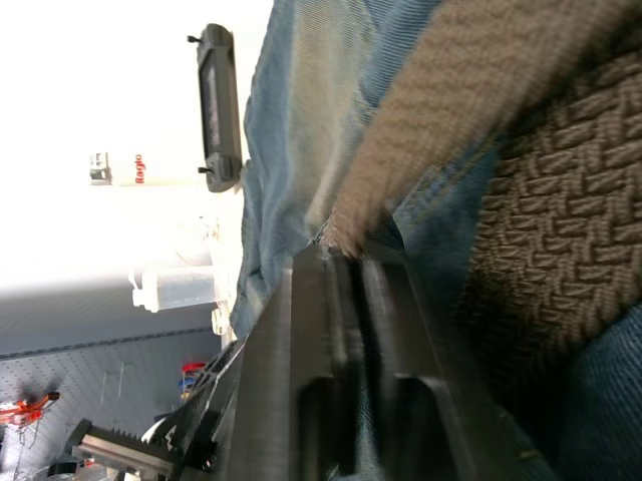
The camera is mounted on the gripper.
What depth does the camera see point (275,218) at?
=> About 10.5in
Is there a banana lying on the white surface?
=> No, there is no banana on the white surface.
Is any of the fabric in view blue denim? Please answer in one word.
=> Yes
I'd like the distance from the camera to the braided weave at (562,251).
=> About 2.6in
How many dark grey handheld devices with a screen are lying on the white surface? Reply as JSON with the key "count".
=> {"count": 1}
Work out how far point (413,166) is from the camera's viewpoint.
=> About 2.9in
